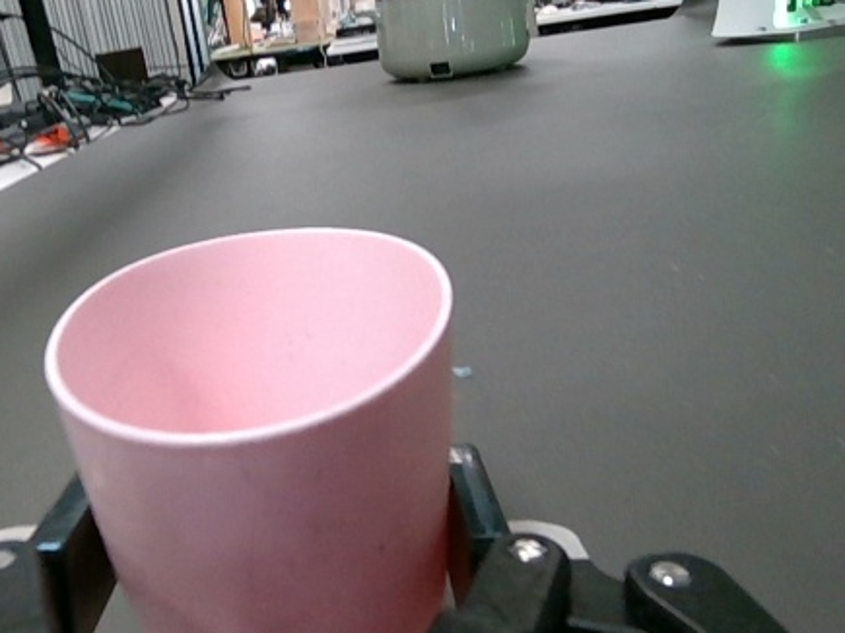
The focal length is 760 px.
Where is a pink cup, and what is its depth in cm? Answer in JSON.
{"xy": [247, 385], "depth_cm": 15.4}
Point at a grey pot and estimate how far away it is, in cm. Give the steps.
Pixel: (451, 20)
Edges: (377, 21), (526, 6)
Size in the image = √((526 − 377)² + (21 − 6)²) = 150 px
Actual size ≈ 23.5 cm
Depth = focal length × actual size ÷ size in the image = 760 × 23.5 ÷ 150 = 119.1 cm
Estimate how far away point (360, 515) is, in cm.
10.2
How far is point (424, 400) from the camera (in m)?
0.108
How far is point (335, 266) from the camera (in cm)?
14.9
